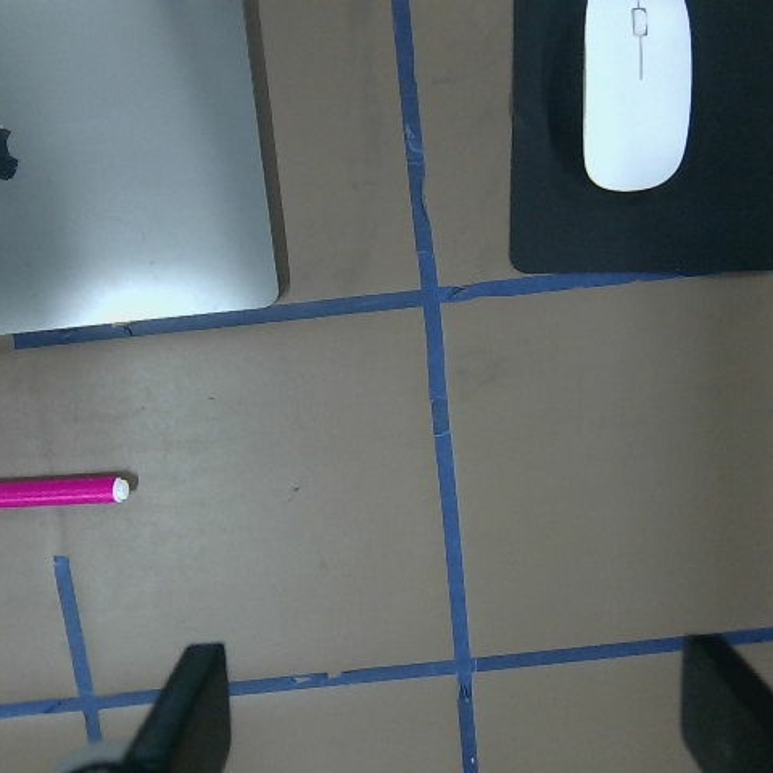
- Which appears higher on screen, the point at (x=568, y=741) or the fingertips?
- the fingertips
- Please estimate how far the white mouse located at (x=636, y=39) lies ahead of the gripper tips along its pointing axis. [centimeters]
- 26.5 centimeters
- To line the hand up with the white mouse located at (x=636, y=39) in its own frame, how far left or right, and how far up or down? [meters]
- 0.119 meters right, 0.224 meters up
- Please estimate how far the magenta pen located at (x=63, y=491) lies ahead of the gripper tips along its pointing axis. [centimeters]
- 28.7 centimeters
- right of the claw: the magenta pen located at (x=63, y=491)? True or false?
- false
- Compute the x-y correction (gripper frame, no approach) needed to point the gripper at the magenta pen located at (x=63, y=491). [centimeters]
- 21.3 centimeters left, 3.2 centimeters down
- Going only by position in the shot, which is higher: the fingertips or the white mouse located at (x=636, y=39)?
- the white mouse located at (x=636, y=39)
